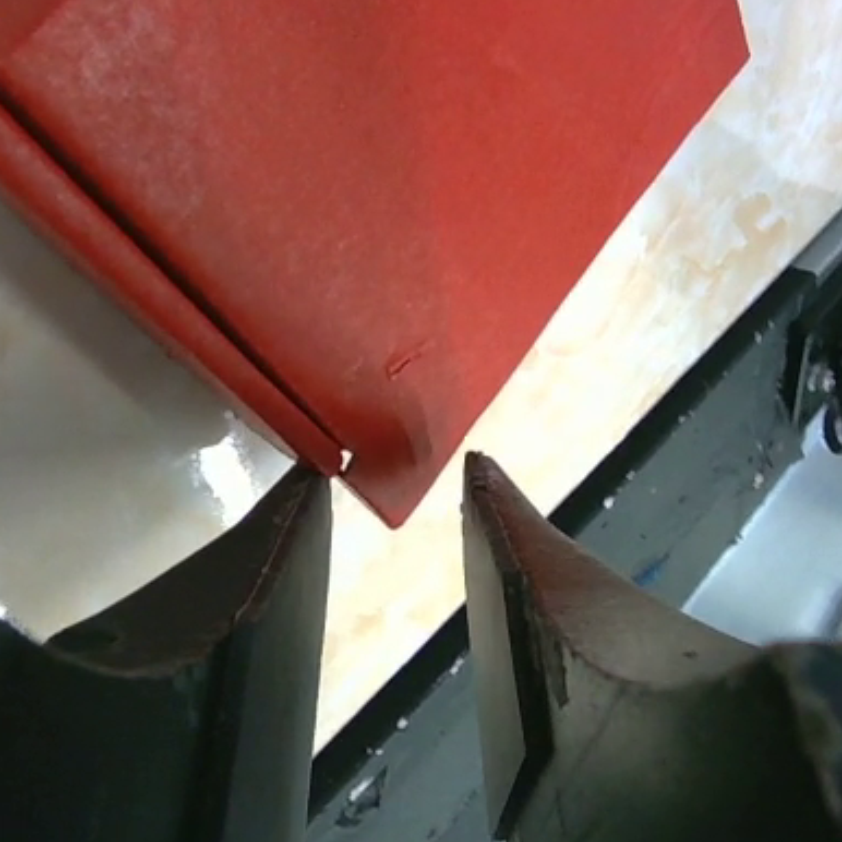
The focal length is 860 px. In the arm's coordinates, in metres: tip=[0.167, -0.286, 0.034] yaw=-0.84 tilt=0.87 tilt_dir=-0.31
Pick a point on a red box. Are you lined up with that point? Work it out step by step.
Red box: pixel (337, 99)
Spot straight below the gripper: (393, 477)
Error right in the picture: about -0.013 m
Error up in the picture: about 0.067 m
Picture right, in the arm's axes = (cos(yaw), sin(yaw)) = (cos(-0.84), sin(-0.84)) = (0.667, -0.745)
Picture up, in the arm's axes = (-sin(yaw), cos(yaw)) = (0.745, 0.667)
Move = error right * picture right + error up * picture up = -0.013 * (0.667, -0.745) + 0.067 * (0.745, 0.667) = (0.041, 0.054) m
Goal = tip + move = (0.167, -0.286) + (0.041, 0.054) = (0.208, -0.232) m
Length of the move = sqrt(0.041^2 + 0.054^2) = 0.068 m
Lined up (within 0.02 m)? 0.068 >= 0.02, so no
